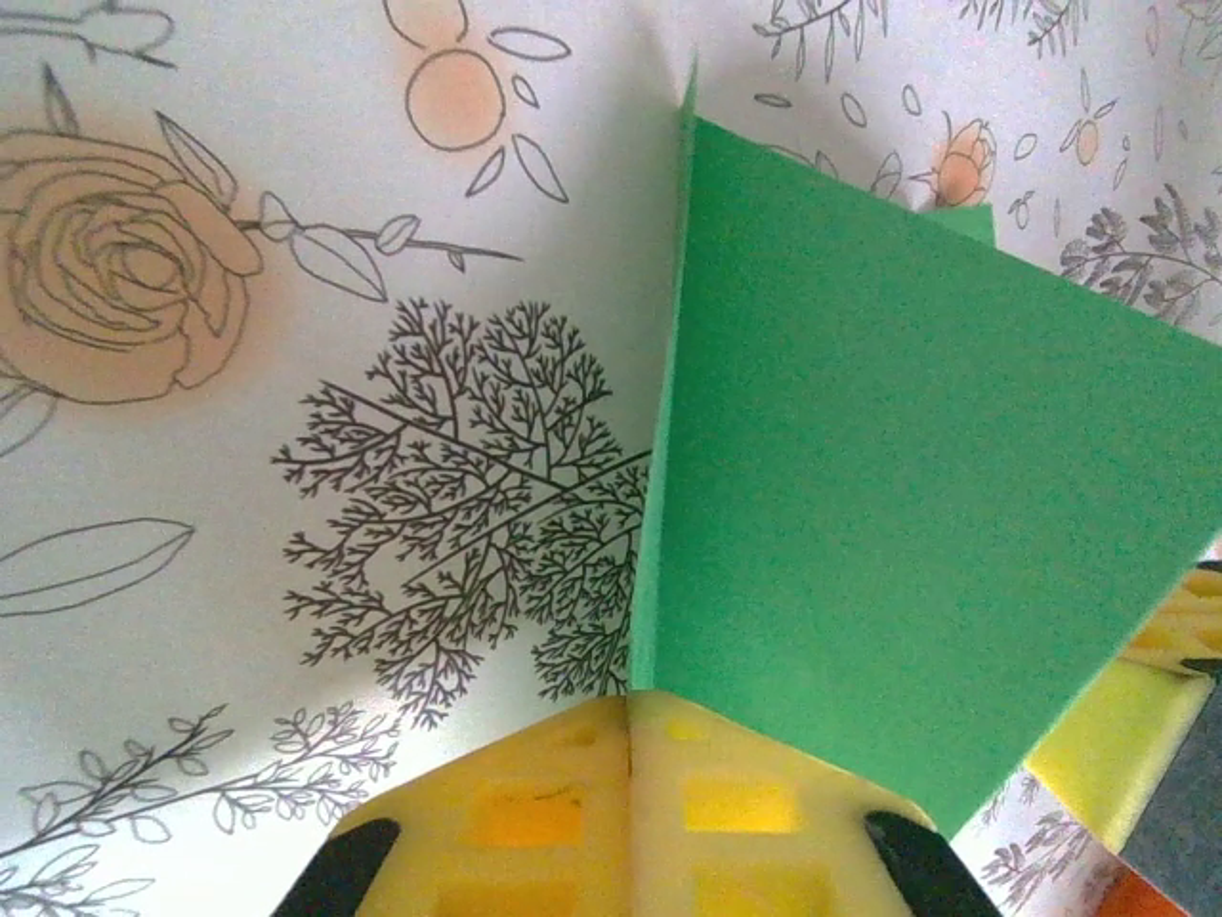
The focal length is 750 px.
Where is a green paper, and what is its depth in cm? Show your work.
Pixel: (940, 457)
Edges: (669, 396), (1144, 616)
Apparent span = √((1144 − 669)² + (616 − 396)²) = 523 px
Actual span ≈ 6.3 cm
Depth = focal length × actual span ÷ apparent span = 750 × 6.3 ÷ 523 = 9.0 cm
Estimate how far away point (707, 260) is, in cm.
10.5
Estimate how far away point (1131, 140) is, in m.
0.179
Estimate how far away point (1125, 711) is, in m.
0.122
